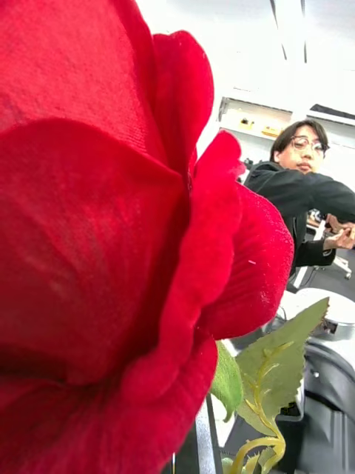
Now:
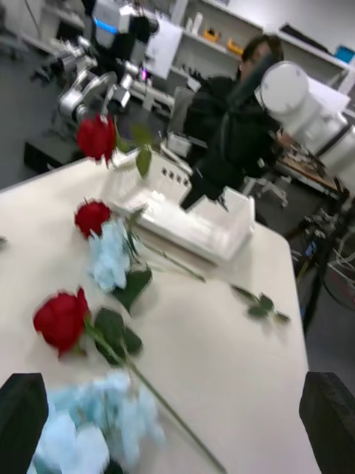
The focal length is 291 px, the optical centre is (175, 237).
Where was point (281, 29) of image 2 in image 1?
[311, 109]
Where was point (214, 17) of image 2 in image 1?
[244, 109]
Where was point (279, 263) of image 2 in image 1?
out of view
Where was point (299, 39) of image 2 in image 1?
[331, 114]
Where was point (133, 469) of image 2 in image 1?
out of view
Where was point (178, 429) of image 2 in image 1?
out of view
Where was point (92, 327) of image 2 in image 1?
out of view
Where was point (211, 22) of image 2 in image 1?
[243, 114]
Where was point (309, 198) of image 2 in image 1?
out of view
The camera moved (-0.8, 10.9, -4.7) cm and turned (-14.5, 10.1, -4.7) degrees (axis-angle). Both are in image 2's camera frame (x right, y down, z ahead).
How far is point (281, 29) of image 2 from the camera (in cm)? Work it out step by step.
In image 1: (311, 109)
Lens distortion: small
With the camera's turn undone = (311, 109) rotated by (14.5, -10.1, 4.7) degrees = (281, 33)
Disparity in y = 33 − 29 = 4 px, too small to triangulate
Estimated depth ≈ 441.8 cm
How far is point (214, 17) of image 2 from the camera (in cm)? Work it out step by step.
In image 1: (244, 109)
Lens distortion: small
With the camera's turn undone = (244, 109) rotated by (14.5, -10.1, 4.7) degrees = (213, 19)
Disparity in y = 19 − 17 = 2 px, too small to triangulate
Estimated depth ≈ 444.4 cm
